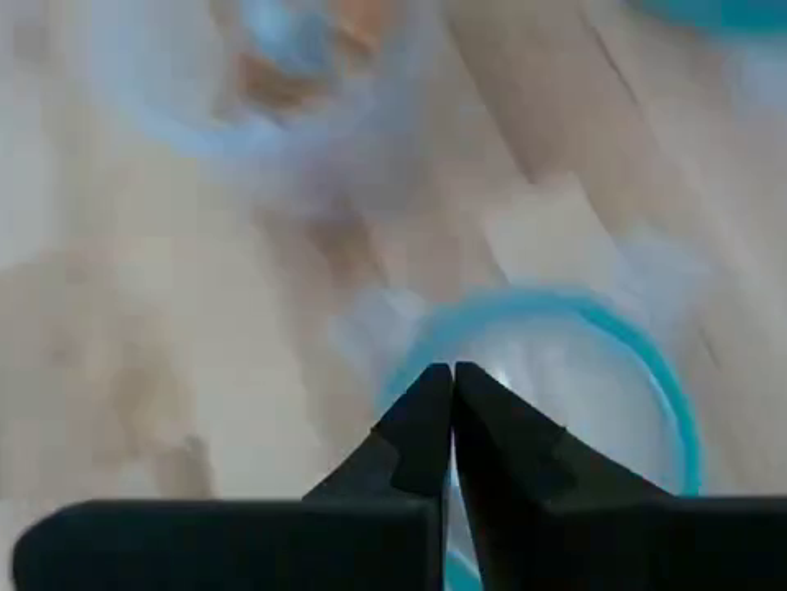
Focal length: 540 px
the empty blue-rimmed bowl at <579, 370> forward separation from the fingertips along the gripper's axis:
3.2 inches
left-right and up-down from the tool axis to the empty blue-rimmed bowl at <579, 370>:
right: 2.1 inches and down: 1.6 inches
